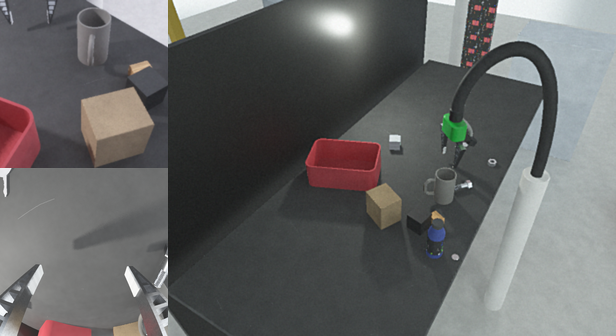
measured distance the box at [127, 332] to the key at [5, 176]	435mm.
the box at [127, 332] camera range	211mm.
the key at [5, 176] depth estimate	63mm.
